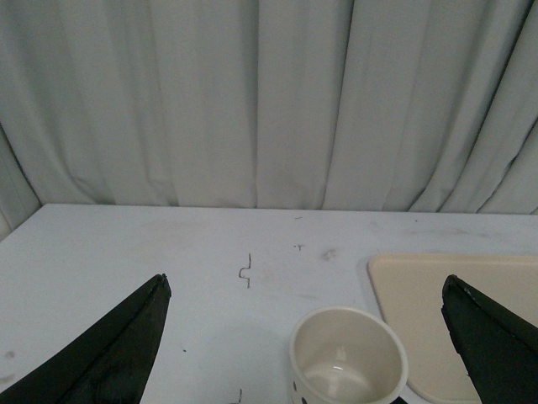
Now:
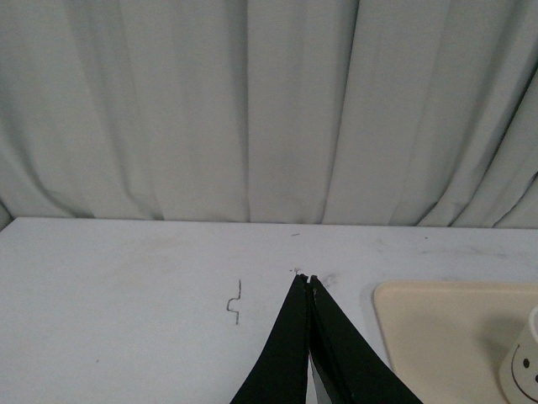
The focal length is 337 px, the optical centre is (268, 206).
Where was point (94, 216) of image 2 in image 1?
[115, 203]
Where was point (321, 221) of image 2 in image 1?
[321, 207]
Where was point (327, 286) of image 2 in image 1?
[327, 259]
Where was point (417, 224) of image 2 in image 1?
[408, 209]
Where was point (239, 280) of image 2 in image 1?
[249, 254]
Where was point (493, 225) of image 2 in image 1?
[476, 211]
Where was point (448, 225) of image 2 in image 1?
[436, 210]
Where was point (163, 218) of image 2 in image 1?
[178, 204]
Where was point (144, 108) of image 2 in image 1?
[167, 102]
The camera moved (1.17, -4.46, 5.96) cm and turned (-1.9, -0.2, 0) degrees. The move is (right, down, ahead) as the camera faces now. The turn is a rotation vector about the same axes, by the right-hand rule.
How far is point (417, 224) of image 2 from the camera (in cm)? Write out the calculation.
Match in image 1: (408, 209)
Lens distortion: small
Corrected for the turn = (408, 209) rotated by (1.9, 0.2, 0) degrees = (409, 198)
Disparity in y = 198 - 224 = -26 px
Pixels from centre = 198 - 206 = -8 px
Depth = (focal length × move down - pixels from centre × move ahead) / disparity = (337 × (-4.46) - (-8) × 5.96) / (-26) = (-1503.02 - (-47.68)) / (-26) = -1455.34 / (-26) = 56.0 cm
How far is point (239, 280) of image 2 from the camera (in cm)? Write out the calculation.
Match in image 1: (249, 254)
Lens distortion: small
Corrected for the turn = (249, 254) rotated by (1.9, 0.2, 0) degrees = (250, 243)
Disparity in y = 243 - 280 = -37 px
Pixels from centre = 243 - 206 = 37 px
Depth = (focal length × move down - pixels from centre × move ahead) / disparity = (337 × (-4.46) - 37 × 5.96) / (-37) = (-1503.02 - 220.52) / (-37) = -1723.54 / (-37) = 46.6 cm
